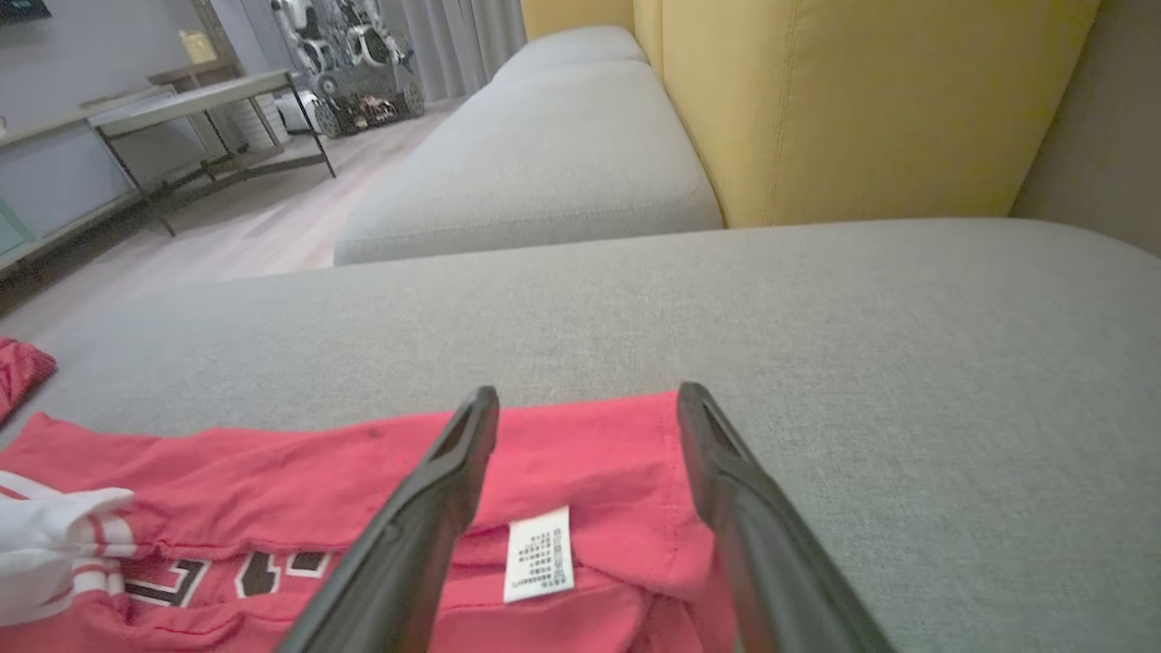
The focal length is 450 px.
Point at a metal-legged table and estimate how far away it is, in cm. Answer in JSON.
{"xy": [181, 101], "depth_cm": 162.5}
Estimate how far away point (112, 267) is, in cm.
167.8
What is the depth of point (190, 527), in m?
0.21
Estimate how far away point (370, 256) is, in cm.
62.1
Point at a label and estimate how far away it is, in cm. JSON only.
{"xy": [539, 553], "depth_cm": 16.4}
